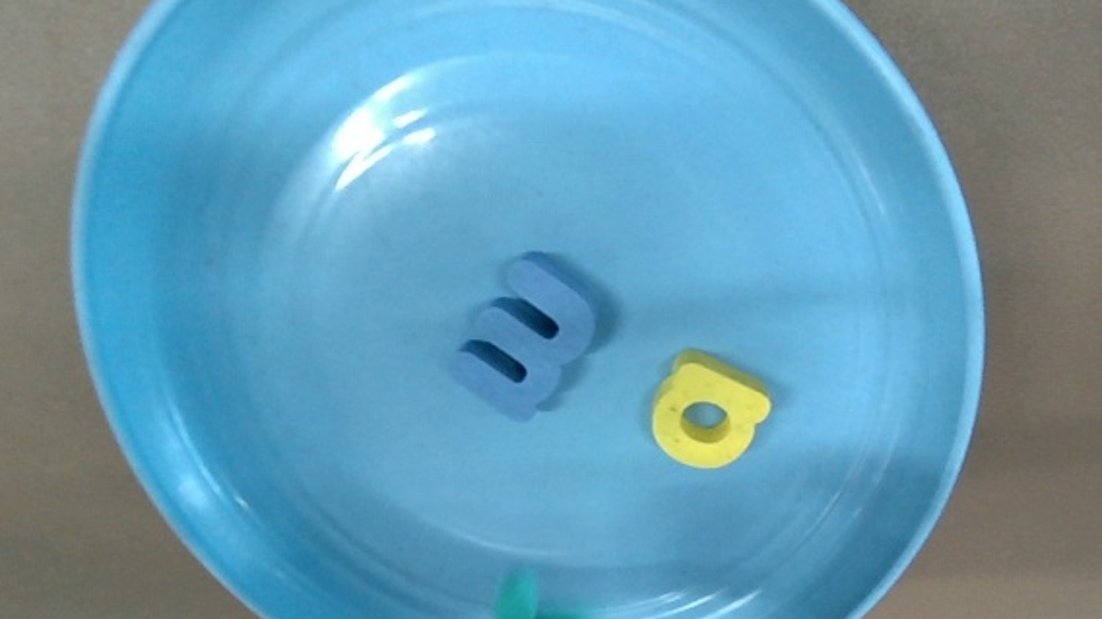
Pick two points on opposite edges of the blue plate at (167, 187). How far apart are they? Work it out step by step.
Actual span ~ 19.1 cm
Edge pixels: (80, 324), (984, 324)
Apparent span = 984 - 80 = 904 px
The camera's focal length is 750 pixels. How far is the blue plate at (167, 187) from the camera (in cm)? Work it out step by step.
Distance = focal length * actual span / apparent span = 750 * 19.1 / 904 = 15.8 cm
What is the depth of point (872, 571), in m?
0.174
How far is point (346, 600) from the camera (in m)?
0.207
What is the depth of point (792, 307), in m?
0.164
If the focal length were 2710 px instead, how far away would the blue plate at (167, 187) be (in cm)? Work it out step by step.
Distance = focal length * actual span / apparent span = 2710 * 19.1 / 904 = 57.3 cm
